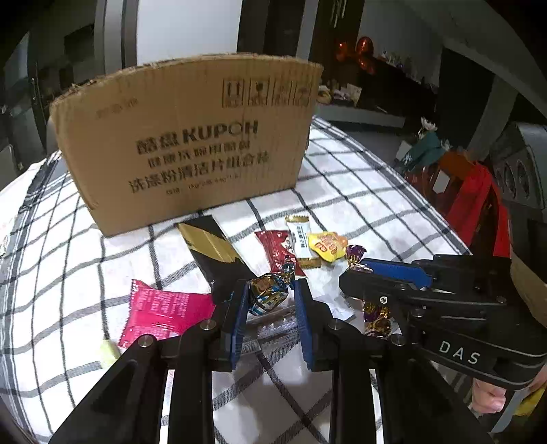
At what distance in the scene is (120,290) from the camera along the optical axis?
5.77 inches

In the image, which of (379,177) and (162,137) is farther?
(379,177)

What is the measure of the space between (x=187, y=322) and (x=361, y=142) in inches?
104.37

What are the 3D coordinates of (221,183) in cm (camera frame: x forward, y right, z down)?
(20.0, -4.9, -4.8)

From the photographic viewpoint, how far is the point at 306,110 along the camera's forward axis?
174mm

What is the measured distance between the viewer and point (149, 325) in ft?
0.368

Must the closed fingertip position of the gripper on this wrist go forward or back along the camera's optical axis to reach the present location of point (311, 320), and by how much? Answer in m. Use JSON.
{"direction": "back", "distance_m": 0.047}

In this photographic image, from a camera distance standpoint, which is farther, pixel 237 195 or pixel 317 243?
pixel 237 195

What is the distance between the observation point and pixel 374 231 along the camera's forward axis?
9.01 inches

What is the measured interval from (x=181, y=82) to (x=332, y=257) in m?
0.185

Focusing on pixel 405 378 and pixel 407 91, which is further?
pixel 407 91

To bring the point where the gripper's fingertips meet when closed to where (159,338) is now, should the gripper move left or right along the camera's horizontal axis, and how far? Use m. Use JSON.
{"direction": "left", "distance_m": 0.071}

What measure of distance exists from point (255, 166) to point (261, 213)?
0.052 meters

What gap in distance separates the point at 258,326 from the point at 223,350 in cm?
7.0

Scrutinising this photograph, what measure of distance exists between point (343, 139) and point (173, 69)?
14.90 inches

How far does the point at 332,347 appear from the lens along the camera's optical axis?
0.069 meters

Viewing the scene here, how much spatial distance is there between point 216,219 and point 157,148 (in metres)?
0.096

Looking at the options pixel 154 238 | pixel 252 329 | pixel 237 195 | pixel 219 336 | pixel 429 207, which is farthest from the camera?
pixel 429 207

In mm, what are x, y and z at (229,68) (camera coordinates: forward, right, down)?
(116, -30, -119)

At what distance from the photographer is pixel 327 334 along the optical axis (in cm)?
7.4

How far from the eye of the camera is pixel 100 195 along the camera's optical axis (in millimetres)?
137

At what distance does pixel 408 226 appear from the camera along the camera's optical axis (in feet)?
0.805

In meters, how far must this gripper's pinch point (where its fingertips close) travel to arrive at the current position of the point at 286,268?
0.015

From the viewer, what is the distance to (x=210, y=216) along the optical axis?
0.202 m

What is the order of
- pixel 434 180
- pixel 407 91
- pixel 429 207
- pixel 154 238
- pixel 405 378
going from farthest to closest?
pixel 407 91, pixel 434 180, pixel 429 207, pixel 154 238, pixel 405 378

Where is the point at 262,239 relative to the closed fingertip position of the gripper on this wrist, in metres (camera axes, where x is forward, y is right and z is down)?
(0.060, -0.008, -0.028)

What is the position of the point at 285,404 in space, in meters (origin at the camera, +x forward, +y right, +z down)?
(0.111, 0.010, 0.121)
